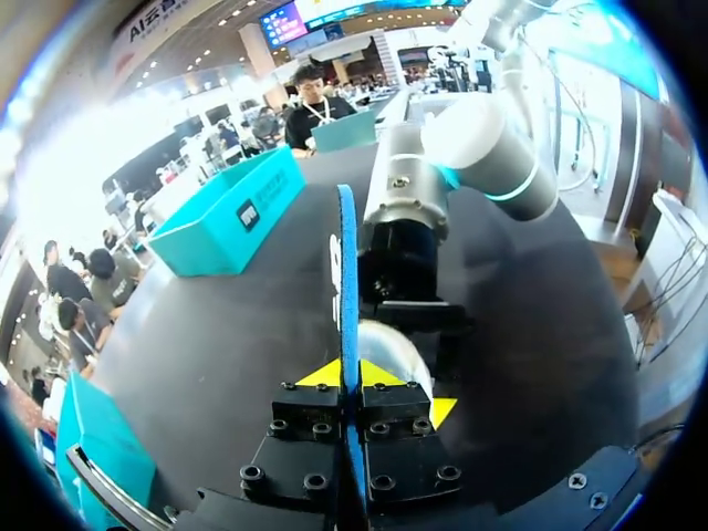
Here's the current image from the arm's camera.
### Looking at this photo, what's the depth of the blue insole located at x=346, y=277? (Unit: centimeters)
~10.0 cm.

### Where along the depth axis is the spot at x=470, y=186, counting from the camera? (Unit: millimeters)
~238 mm.

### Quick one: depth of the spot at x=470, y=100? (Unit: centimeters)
~17.5 cm.

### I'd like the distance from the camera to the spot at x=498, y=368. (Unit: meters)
~0.190 m.

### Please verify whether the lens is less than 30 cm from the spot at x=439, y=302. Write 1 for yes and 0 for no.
1

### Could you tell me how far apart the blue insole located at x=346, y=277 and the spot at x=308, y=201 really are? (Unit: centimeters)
~51.0 cm.

